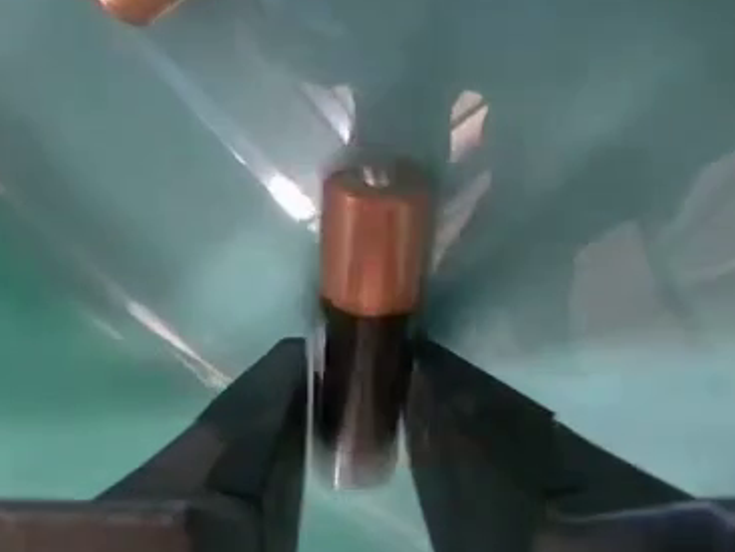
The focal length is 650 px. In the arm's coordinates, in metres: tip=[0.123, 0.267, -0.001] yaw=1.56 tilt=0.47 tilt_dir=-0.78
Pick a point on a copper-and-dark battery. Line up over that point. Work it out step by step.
Copper-and-dark battery: at (376, 193)
Going straight down, the gripper lands at: (363, 369)
Offset right in the picture ~ 0.001 m
Offset up in the picture ~ 0.036 m
Picture right, in the arm's axes = (cos(yaw), sin(yaw)) = (cos(1.56), sin(1.56)) = (0.011, 1.000)
Picture up, in the arm's axes = (-sin(yaw), cos(yaw)) = (-1.000, 0.011)
Move = offset right * picture right + offset up * picture up = 0.001 * (0.011, 1.000) + 0.036 * (-1.000, 0.011) = (-0.036, 0.001) m
Goal = tip + move = (0.123, 0.267) + (-0.036, 0.001) = (0.087, 0.268) m
Length of the move = sqrt((-0.036)**2 + 0.001**2) = 0.036 m
Lined up before the move (within 0.02 m)? 0.036 >= 0.02, so no
